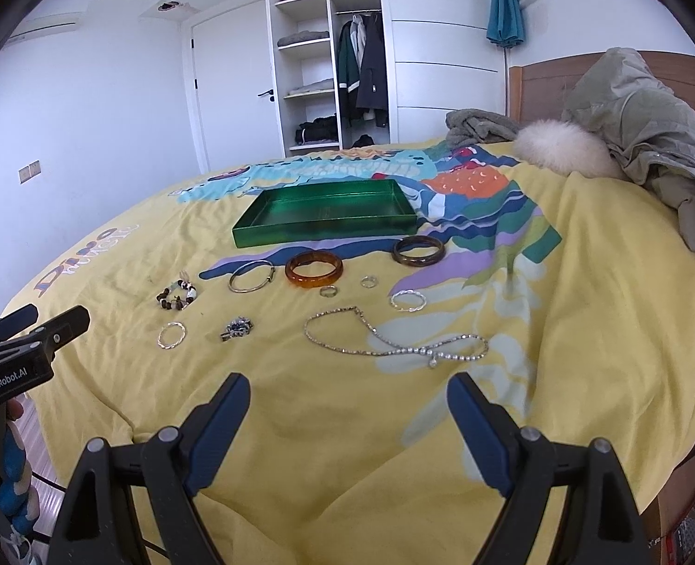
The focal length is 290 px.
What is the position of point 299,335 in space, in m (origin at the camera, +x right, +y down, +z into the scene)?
(-0.047, 0.052, 0.276)

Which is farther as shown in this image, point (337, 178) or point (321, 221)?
point (337, 178)

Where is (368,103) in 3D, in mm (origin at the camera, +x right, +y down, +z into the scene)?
(127, -1091, 1491)

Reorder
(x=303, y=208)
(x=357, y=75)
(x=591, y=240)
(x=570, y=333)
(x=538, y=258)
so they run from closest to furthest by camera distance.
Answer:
(x=570, y=333) → (x=591, y=240) → (x=538, y=258) → (x=303, y=208) → (x=357, y=75)

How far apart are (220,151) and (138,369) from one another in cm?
265.2

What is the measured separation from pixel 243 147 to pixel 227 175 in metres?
1.498

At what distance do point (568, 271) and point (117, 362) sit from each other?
0.524 m

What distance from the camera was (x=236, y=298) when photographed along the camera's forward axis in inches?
13.59

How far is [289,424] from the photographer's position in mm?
200

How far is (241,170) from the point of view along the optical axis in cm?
109.3

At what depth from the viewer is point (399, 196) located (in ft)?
1.799

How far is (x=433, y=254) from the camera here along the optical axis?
36.2 cm

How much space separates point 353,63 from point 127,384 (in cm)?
192.8

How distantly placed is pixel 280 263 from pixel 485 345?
11.37 inches

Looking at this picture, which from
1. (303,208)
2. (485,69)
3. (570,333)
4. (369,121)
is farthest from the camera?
(369,121)

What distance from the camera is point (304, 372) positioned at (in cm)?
23.7

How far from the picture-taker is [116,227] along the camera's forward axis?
2.382 ft

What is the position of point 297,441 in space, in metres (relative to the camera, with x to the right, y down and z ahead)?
(-0.038, 0.120, 0.190)

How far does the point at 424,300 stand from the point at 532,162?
44.7 centimetres

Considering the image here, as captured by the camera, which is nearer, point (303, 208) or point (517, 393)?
point (517, 393)

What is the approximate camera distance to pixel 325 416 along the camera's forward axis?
0.203 m

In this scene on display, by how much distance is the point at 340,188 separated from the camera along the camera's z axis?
24.09 inches

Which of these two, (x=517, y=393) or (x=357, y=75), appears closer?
(x=517, y=393)
